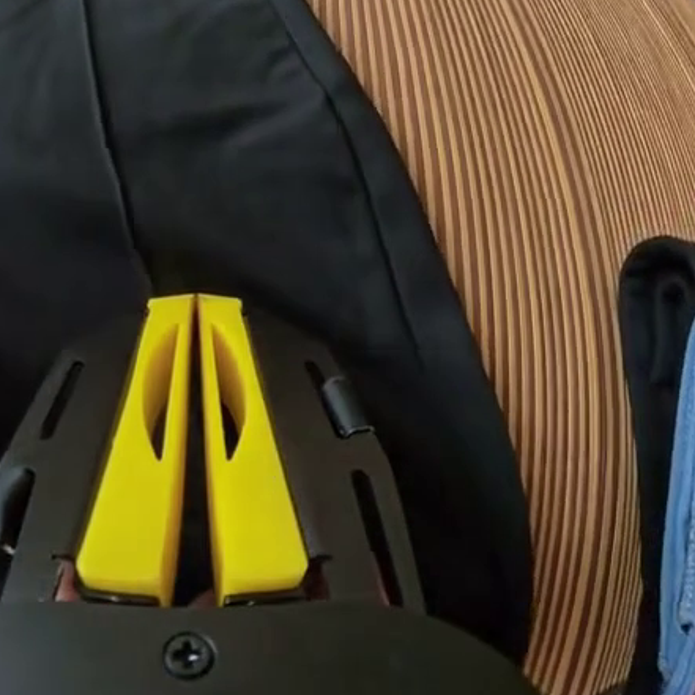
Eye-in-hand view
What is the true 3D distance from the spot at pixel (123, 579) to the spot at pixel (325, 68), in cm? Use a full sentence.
The real-world distance between the spot at pixel (123, 579) and the spot at pixel (325, 68) is approximately 24.5 centimeters.
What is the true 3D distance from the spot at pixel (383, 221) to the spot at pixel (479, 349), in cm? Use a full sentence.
The real-world distance between the spot at pixel (383, 221) and the spot at pixel (479, 349) is approximately 7.4 centimeters.
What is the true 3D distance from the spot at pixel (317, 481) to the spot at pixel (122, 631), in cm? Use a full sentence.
The real-world distance between the spot at pixel (317, 481) and the spot at pixel (122, 631) is approximately 4.1 centimeters.
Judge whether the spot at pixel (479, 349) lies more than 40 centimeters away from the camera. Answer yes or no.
No.
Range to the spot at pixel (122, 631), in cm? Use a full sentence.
Relative to the camera, the spot at pixel (122, 631) sits at a depth of 4.3 centimeters.
